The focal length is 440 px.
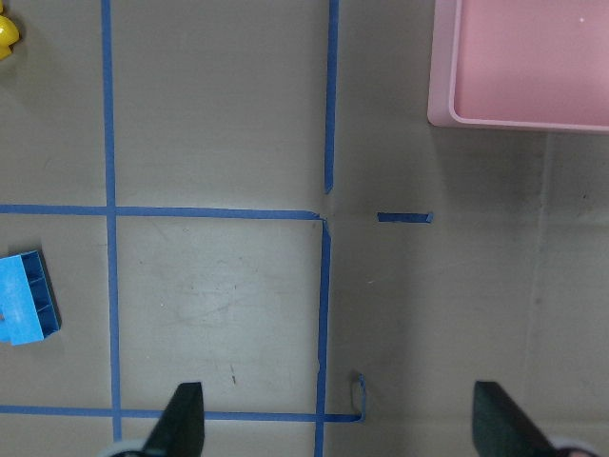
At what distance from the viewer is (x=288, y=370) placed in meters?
0.514

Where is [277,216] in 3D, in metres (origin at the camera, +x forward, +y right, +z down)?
(0.492, -0.033, -0.015)

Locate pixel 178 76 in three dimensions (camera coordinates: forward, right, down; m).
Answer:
(0.474, -0.138, -0.165)

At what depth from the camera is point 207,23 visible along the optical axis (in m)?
0.467

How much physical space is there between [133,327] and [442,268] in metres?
0.359

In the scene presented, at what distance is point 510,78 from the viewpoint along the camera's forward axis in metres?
0.471

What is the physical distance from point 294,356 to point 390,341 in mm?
113

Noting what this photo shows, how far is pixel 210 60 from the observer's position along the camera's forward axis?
0.472 metres

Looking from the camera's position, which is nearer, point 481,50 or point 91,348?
point 481,50

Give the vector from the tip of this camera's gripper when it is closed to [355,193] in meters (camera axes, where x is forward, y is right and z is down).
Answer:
(0.329, 0.041, -0.098)

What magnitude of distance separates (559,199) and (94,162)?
51.6 centimetres

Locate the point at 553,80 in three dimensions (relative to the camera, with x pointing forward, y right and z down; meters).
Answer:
(0.472, 0.264, -0.161)

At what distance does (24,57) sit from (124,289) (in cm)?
27.2

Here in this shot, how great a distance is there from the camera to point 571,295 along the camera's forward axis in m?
0.505

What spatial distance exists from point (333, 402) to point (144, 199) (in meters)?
0.319

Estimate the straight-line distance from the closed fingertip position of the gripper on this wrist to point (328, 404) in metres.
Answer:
0.388

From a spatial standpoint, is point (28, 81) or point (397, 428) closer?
point (28, 81)

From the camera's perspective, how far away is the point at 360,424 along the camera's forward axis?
1.715ft

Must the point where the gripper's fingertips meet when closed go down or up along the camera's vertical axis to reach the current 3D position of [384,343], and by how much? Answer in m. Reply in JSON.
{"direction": "down", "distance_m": 0.073}

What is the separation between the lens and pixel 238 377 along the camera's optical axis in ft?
1.690

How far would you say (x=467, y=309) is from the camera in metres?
0.506

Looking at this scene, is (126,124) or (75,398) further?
(75,398)

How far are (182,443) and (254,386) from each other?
415 millimetres

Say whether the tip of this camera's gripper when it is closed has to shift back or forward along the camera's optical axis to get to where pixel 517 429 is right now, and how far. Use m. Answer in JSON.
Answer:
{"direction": "back", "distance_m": 0.045}

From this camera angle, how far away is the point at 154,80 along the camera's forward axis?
474mm
